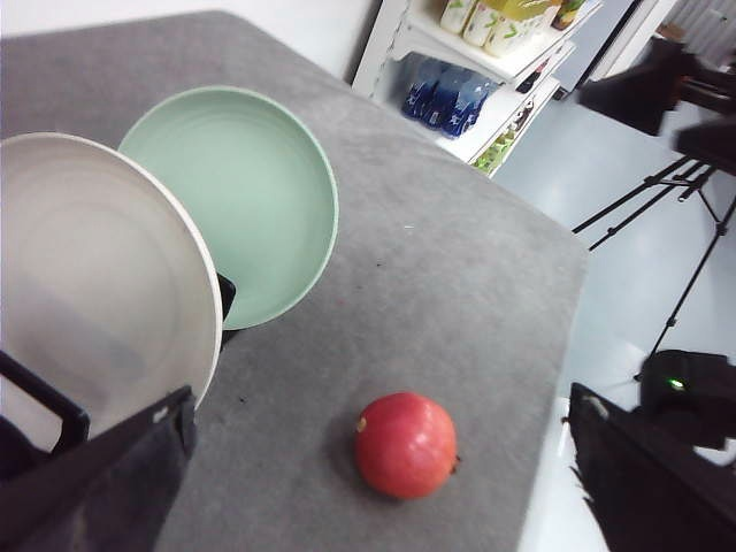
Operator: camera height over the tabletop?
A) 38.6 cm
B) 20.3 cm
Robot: A)
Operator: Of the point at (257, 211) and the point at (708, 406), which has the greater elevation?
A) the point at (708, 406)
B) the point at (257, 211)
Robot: A)
